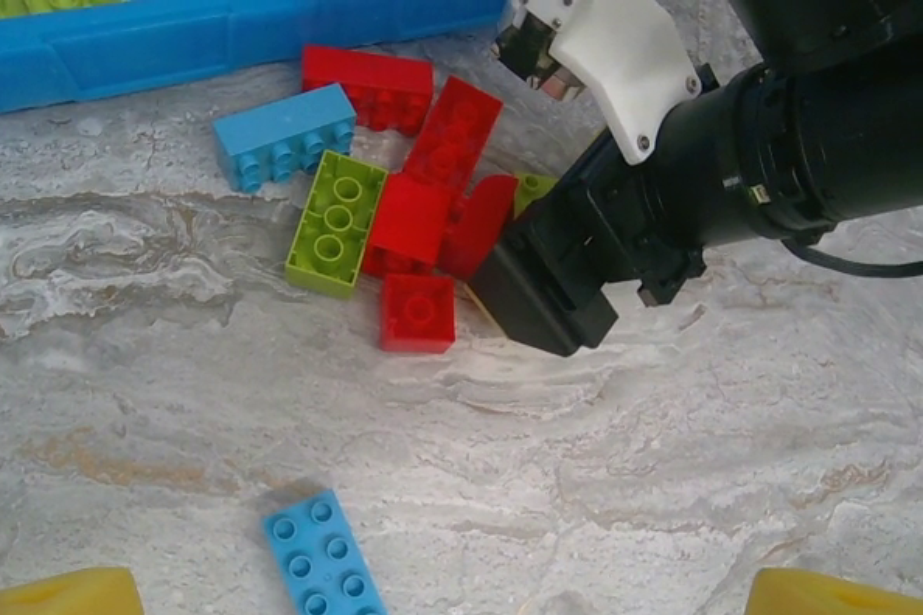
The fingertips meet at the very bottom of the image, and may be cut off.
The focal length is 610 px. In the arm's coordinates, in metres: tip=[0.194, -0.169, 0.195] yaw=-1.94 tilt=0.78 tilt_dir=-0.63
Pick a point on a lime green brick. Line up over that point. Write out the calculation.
Lime green brick: at (330, 239)
Where the gripper would land: (341, 578)
Gap right in the picture ~ -0.012 m
Gap up in the picture ~ 0.148 m
Picture right, in the arm's axes = (cos(yaw), sin(yaw)) = (cos(-1.94), sin(-1.94)) = (-0.361, -0.933)
Picture up, in the arm's axes = (-sin(yaw), cos(yaw)) = (0.933, -0.361)
Move = gap right * picture right + gap up * picture up = -0.012 * (-0.361, -0.933) + 0.148 * (0.933, -0.361) = (0.142, -0.042) m
Target = tip + move = (0.194, -0.169) + (0.142, -0.042) = (0.336, -0.211) m
Distance to move = sqrt(0.142**2 + (-0.042)**2) = 0.148 m
Lined up to begin with (within 0.02 m)? 0.148 >= 0.02, so no
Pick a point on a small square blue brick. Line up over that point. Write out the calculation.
Small square blue brick: at (309, 536)
Where the gripper would land: (341, 578)
Gap right in the picture ~ -0.013 m
Gap up in the picture ~ 0.016 m
Picture right, in the arm's axes = (cos(yaw), sin(yaw)) = (cos(-1.94), sin(-1.94)) = (-0.361, -0.933)
Picture up, in the arm's axes = (-sin(yaw), cos(yaw)) = (0.933, -0.361)
Move = gap right * picture right + gap up * picture up = -0.013 * (-0.361, -0.933) + 0.016 * (0.933, -0.361) = (0.020, 0.006) m
Target = tip + move = (0.194, -0.169) + (0.020, 0.006) = (0.214, -0.163) m
Distance to move = sqrt(0.020**2 + 0.006**2) = 0.021 m
Lined up to begin with (within 0.02 m)? 0.021 >= 0.02, so no
